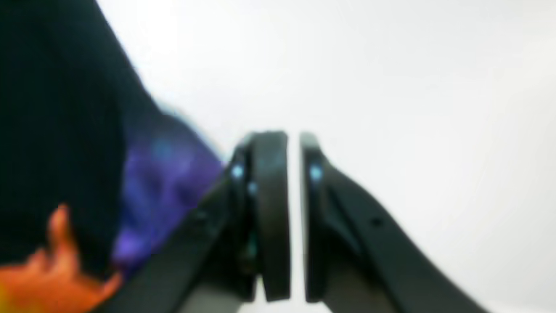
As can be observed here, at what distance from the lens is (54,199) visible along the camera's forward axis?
18.2 centimetres

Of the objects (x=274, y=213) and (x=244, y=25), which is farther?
(x=244, y=25)

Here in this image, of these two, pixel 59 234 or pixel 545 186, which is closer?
pixel 59 234

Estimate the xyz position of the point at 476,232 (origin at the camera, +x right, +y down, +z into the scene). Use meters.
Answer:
(0.118, 0.045, 0.229)

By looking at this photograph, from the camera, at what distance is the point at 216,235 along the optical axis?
0.080 m

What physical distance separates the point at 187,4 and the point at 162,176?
0.102m

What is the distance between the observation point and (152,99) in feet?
0.676

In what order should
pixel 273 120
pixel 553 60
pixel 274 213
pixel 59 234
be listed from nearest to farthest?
1. pixel 274 213
2. pixel 59 234
3. pixel 273 120
4. pixel 553 60

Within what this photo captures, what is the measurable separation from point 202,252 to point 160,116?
13.6 centimetres

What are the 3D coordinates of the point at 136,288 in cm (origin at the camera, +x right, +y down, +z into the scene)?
(-2.4, 2.2, 6.6)

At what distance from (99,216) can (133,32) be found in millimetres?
99

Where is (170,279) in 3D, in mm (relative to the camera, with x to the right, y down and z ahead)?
(-18, 21, 67)

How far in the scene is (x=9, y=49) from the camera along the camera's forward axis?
0.641 ft

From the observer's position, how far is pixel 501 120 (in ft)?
0.823

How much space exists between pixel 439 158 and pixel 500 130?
0.161ft

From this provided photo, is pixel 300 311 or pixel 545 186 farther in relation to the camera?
pixel 545 186

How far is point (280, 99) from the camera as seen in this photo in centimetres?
22.5

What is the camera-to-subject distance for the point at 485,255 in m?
0.226

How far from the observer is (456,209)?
9.06 inches

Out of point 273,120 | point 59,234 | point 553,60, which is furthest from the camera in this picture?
point 553,60

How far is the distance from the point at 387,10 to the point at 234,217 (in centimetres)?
20.8

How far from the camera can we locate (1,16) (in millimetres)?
198

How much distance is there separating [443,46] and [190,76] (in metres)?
0.158
